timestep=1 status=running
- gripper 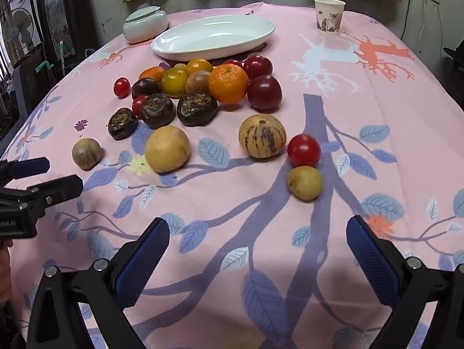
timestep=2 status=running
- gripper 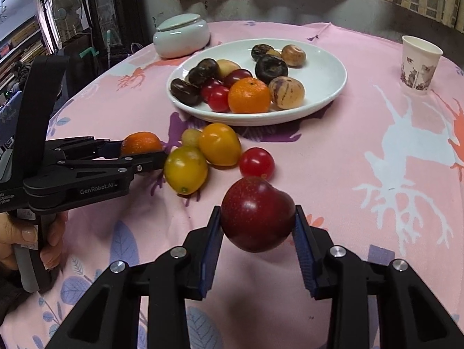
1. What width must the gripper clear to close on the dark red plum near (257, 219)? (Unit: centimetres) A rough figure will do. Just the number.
4
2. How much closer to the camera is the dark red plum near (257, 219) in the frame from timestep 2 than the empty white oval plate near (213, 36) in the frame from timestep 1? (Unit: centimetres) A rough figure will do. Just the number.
32
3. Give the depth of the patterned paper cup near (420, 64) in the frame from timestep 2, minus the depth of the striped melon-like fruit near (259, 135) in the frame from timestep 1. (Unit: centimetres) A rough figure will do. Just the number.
5
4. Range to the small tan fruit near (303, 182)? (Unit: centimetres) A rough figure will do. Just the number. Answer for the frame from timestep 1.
16
